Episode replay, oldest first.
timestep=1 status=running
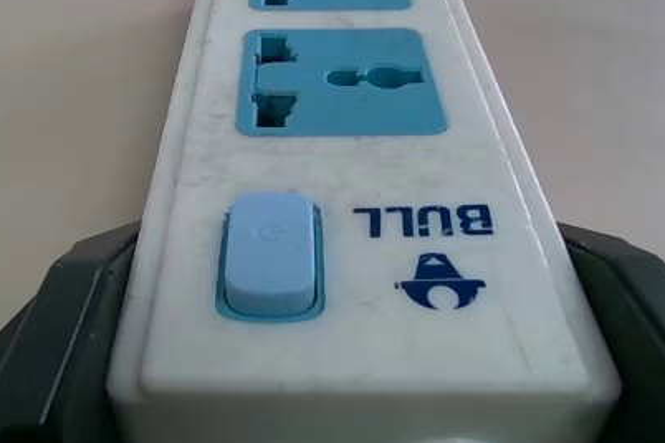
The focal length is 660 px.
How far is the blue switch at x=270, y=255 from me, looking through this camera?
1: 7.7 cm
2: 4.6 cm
1

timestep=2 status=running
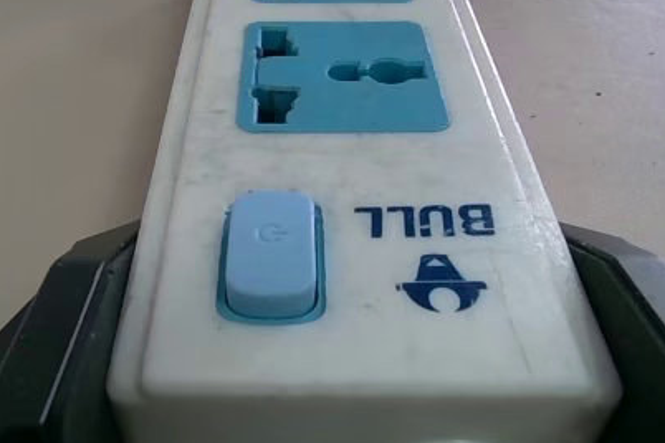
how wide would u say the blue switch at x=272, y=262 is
1.2 cm

